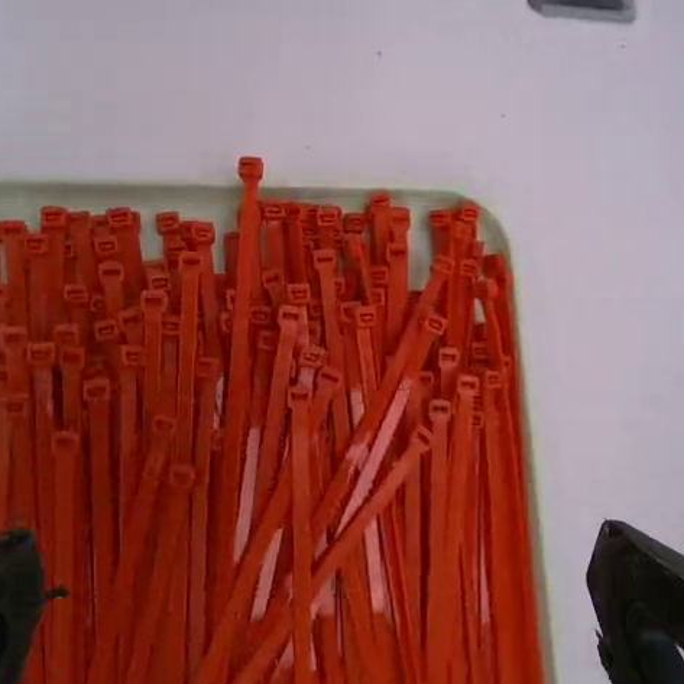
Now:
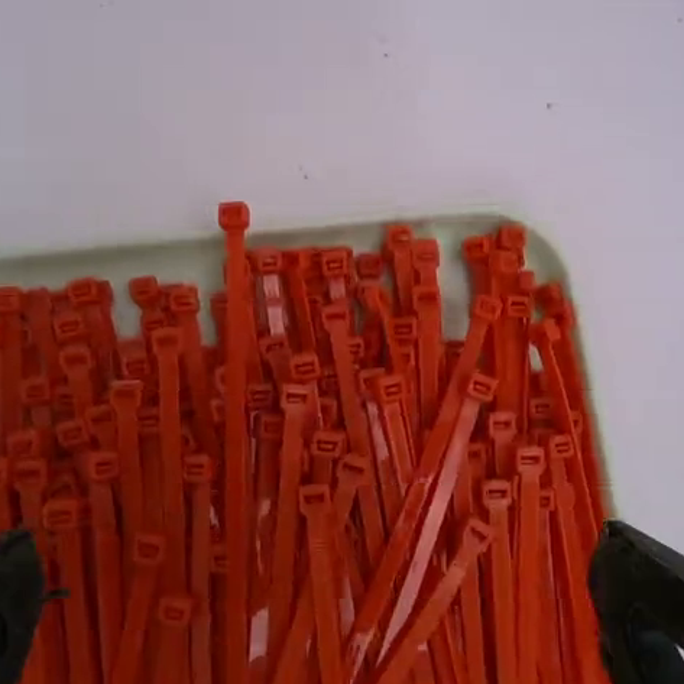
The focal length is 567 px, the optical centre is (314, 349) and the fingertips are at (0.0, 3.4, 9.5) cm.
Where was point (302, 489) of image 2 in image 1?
[290, 388]
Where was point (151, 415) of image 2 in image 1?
[171, 321]
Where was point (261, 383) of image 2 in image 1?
[261, 306]
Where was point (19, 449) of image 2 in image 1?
[63, 337]
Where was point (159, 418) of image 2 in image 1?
[179, 323]
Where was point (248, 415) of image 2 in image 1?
[249, 330]
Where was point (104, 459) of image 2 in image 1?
[133, 350]
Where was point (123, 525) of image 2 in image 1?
[143, 406]
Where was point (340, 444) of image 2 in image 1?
[322, 358]
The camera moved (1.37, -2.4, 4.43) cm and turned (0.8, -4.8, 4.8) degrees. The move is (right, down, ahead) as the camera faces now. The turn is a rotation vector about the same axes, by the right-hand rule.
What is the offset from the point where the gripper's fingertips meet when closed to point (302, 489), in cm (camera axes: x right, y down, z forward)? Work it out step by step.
Same point in image 1: (290, 388)
Lens distortion: small
With the camera's turn undone = (290, 388) rotated by (-0.8, 4.8, -4.8) degrees = (341, 396)
Shift in y = 396 − 489 = -93 px
Pixels from centre = 396 − 349 = 47 px
Depth = (focal length × move down − pixels from centre × move ahead) / shift = (567 × (-2.4) − 47 × 4.43) / (-93) = (-1360.8 − 208.21) / (-93) = -1569.01 / (-93) = 16.9 cm
Right of the camera = (x − centre x) × depth / focal length = (302 − 314) × 16.9 / 567 = -0.4 cm
Down from the camera = (y − centre y) × depth / focal length = (489 − 349) × 16.9 / 567 = 4.2 cm
Offset = (right, down, depth) − fingertips = (-0.4, 4.2, 16.9) − (0.0, 3.4, 9.5) = (-0.4, 0.8, 7.4) cm
Between the fingers? no
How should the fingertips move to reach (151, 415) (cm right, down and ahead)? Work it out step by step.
Same point in image 1: (171, 321)
Lens distortion: small
With the camera's turn undone = (171, 321) rotated by (-0.8, 4.8, -4.8) degrees = (219, 339)
Shift in y = 339 − 415 = -76 px
Pixels from centre = 339 − 349 = -10 px
Depth = (focal length × move down − pixels from centre × move ahead) / shift = (567 × (-2.4) − (-10) × 4.43) / (-76) = (-1360.8 − (-44.3)) / (-76) = -1316.5 / (-76) = 17.3 cm
Right of the camera = (x − centre x) × depth / focal length = (151 − 314) × 17.3 / 567 = -5.0 cm
Down from the camera = (y − centre y) × depth / focal length = (415 − 349) × 17.3 / 567 = 2.0 cm
Offset = (right, down, depth) − fingertips = (-5.0, 2.0, 17.3) − (0.0, 3.4, 9.5) = (-5.0, -1.4, 7.8) cm
Between the fingers? no
